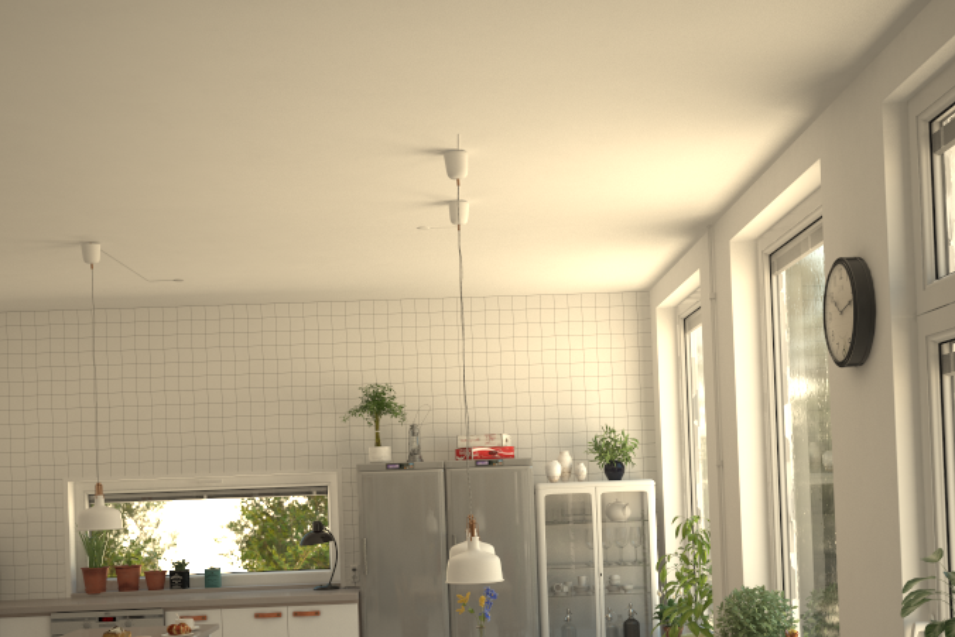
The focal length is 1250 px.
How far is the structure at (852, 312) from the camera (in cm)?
422.7
